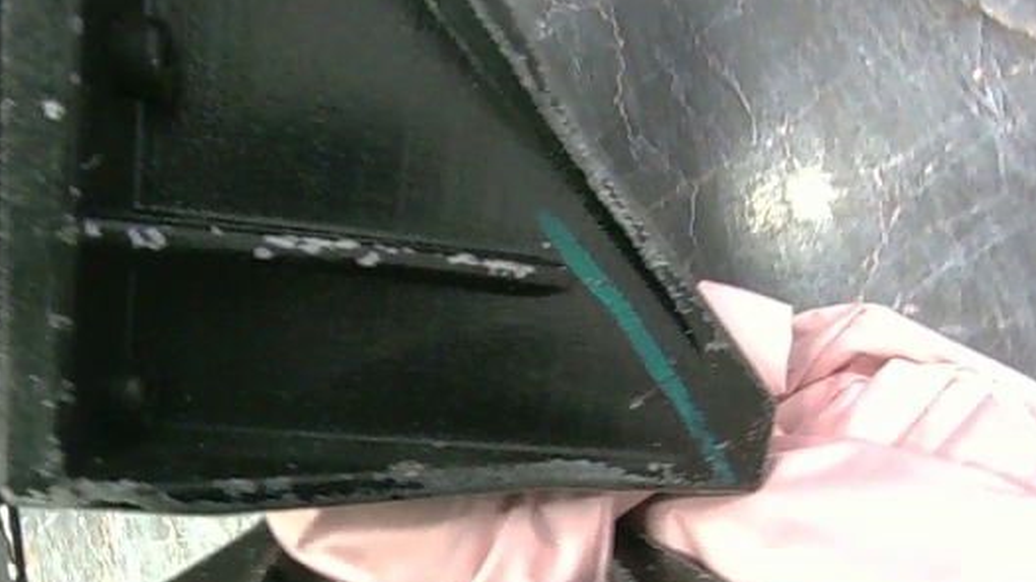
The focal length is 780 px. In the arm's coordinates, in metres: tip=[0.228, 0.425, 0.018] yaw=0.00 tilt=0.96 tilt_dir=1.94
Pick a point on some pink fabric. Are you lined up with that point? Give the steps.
Pink fabric: at (922, 498)
Going straight down, the gripper lands at: (475, 475)
Gap right in the picture ≈ 0.080 m
Gap up in the picture ≈ 0.004 m
Picture right, in the arm's axes = (cos(yaw), sin(yaw)) = (cos(0.00), sin(0.00)) = (1.000, 0.000)
Picture up, in the arm's axes = (-sin(yaw), cos(yaw)) = (0.000, 1.000)
Move = gap right × picture right + gap up × picture up = 0.080 × (1.000, 0.000) + 0.004 × (0.000, 1.000) = (0.080, 0.004) m
Target = tip + move = (0.228, 0.425) + (0.080, 0.004) = (0.308, 0.429) m
Length of the move = √(0.080² + 0.004²) = 0.080 m
Lined up (within 0.02 m)? 0.080 ≥ 0.02, so no
